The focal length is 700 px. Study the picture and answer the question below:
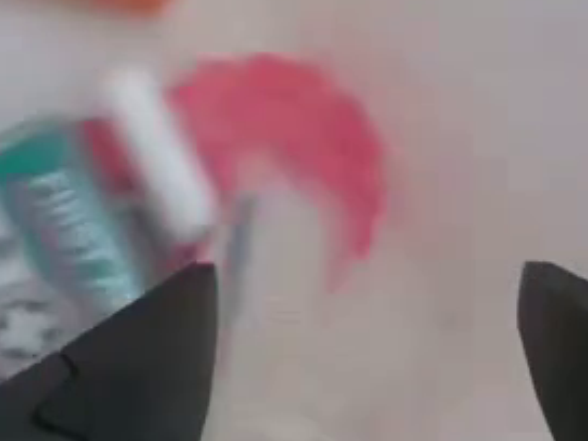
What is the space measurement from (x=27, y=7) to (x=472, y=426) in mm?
265

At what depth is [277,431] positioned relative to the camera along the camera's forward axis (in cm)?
33.4

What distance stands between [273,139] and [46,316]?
0.133m

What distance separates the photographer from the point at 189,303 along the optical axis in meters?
0.090

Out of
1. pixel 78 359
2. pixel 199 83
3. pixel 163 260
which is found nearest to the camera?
pixel 78 359

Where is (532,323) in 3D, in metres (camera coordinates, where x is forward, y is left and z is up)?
(0.102, -0.034, -0.015)

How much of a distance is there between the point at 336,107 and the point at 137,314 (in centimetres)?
27.8

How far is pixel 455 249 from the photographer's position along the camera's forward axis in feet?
1.039

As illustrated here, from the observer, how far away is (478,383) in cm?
28.6

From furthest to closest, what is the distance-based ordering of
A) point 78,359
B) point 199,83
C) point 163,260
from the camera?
1. point 199,83
2. point 163,260
3. point 78,359

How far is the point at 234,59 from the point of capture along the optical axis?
348 millimetres

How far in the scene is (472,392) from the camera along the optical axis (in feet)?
0.929

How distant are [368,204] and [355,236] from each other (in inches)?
0.69

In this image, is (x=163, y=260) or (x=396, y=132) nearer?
(x=163, y=260)

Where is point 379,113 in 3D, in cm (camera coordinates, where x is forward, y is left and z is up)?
(33.6, -4.1, 5.2)

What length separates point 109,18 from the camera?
0.336 meters

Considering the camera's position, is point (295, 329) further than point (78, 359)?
Yes

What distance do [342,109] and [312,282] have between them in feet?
0.287

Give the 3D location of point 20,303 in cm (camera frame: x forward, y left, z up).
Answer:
(26.4, 10.1, -3.1)

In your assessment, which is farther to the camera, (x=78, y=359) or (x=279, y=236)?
(x=279, y=236)

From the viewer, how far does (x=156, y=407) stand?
7.7cm

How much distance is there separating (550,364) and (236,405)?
0.810ft

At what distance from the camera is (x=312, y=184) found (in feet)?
1.126
